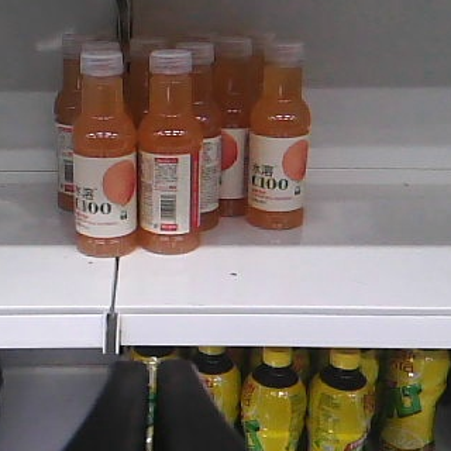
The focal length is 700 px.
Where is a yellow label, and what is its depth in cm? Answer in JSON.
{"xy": [271, 410], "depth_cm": 71.8}
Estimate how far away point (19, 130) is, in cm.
89.2
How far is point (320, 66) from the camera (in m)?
0.870
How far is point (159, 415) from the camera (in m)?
0.099
